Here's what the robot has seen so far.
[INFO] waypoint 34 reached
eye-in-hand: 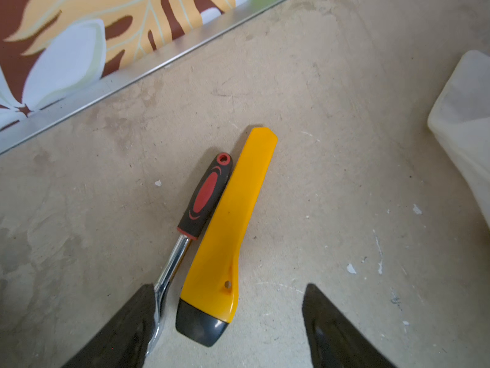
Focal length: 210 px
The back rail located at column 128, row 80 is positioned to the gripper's left.
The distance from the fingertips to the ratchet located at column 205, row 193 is 7.4 cm.
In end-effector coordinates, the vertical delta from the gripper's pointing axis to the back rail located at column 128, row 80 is 7.9 cm up.
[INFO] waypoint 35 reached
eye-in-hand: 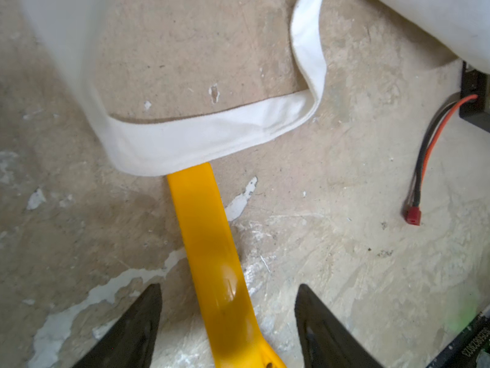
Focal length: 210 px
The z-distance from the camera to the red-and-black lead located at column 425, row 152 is 18.2 cm.
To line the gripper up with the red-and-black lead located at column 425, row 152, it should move 17.2 cm to the right and 2.7 cm up.
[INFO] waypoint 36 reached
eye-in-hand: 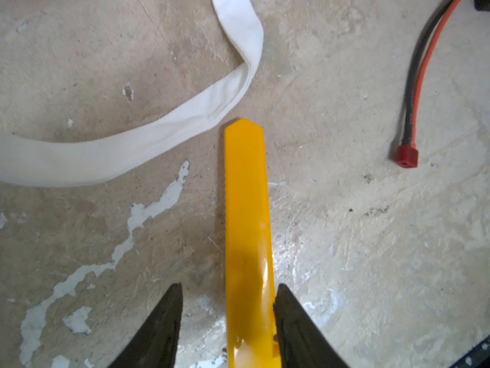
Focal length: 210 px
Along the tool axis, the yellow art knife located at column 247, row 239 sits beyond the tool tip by 2.3 cm.
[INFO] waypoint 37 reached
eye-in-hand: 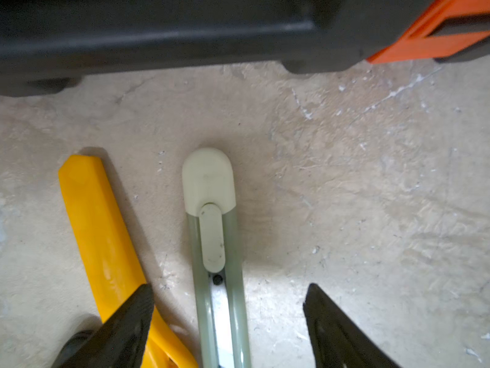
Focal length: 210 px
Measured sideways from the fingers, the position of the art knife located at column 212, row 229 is 0.9 cm to the left.
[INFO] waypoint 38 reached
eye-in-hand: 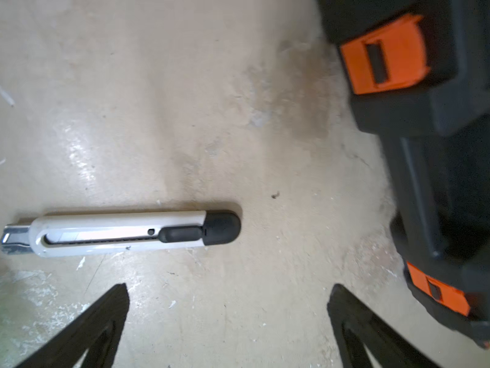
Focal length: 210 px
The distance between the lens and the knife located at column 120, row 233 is 14.9 cm.
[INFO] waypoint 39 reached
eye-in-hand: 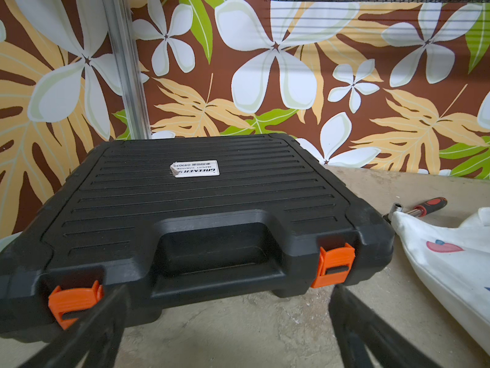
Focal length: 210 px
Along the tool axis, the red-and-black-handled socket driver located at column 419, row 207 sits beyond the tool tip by 21.3 cm.
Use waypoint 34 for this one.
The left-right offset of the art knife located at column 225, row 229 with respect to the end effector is 0.4 cm to the left.
